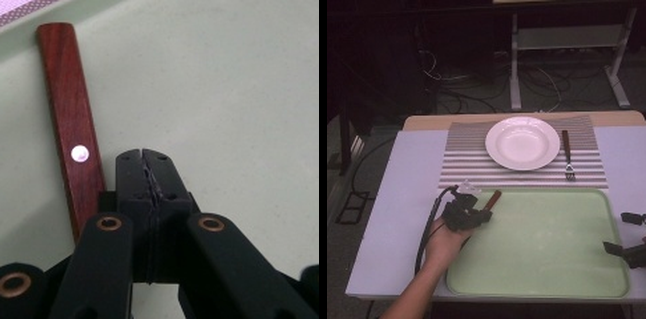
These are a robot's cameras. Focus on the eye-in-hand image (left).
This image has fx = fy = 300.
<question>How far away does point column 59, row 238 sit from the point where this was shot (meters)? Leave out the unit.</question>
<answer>0.100</answer>
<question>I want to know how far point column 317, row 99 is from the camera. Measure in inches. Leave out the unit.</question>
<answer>6.7</answer>
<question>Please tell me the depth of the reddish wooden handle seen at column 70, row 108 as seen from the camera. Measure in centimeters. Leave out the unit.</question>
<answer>11.3</answer>
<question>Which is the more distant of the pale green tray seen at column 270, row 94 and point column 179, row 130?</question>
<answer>pale green tray seen at column 270, row 94</answer>
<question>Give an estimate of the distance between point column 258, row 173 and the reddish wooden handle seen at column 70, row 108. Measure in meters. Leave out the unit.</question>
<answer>0.084</answer>
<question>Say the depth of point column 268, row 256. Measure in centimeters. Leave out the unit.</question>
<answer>12.3</answer>
